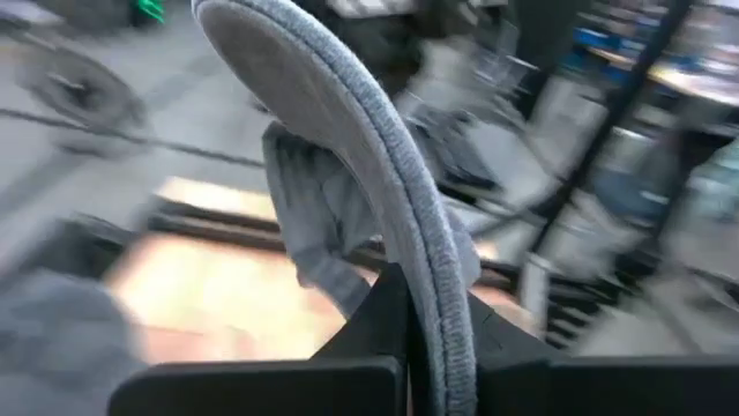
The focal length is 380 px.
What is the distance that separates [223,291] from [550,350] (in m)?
0.638

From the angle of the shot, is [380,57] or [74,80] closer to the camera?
[380,57]

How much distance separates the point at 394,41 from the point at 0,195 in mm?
2468

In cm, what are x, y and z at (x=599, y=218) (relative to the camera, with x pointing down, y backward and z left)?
(5.1, -269.8, -165.1)

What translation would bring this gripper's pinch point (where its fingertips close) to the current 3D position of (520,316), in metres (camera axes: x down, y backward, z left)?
(0.171, -0.572, -0.260)

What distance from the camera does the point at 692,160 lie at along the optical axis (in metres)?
2.105

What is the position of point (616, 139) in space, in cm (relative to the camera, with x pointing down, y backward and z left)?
(-11.7, -59.8, -39.2)

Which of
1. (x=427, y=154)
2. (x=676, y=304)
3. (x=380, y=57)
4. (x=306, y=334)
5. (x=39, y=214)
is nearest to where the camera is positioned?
(x=380, y=57)

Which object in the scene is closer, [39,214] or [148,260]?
[148,260]

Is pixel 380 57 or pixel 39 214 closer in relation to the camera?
pixel 380 57

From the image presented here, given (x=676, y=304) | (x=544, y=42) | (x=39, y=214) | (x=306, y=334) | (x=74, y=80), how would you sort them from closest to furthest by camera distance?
(x=306, y=334) → (x=39, y=214) → (x=74, y=80) → (x=676, y=304) → (x=544, y=42)

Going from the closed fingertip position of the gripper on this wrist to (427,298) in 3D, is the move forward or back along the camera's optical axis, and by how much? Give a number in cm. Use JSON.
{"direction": "back", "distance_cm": 4.0}

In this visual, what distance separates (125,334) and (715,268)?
139.68 inches

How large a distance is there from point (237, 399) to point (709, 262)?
3.644 meters

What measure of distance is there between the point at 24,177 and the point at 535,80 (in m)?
4.459

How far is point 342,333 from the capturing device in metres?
0.067

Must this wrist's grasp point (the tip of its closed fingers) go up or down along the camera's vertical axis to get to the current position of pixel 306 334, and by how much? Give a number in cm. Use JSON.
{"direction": "down", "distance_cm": 17.5}

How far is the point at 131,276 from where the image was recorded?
0.603 metres

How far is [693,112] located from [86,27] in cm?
537.0

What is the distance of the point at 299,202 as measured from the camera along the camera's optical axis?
149 millimetres

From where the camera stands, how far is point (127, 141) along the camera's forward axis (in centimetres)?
251.6

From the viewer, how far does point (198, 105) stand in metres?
3.150

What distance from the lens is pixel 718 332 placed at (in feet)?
7.260

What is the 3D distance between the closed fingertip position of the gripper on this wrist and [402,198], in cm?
4.5

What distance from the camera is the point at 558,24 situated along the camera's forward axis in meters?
3.840

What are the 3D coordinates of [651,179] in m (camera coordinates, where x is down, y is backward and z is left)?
(-0.206, -2.372, -1.789)

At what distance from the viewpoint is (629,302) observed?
32.47 inches
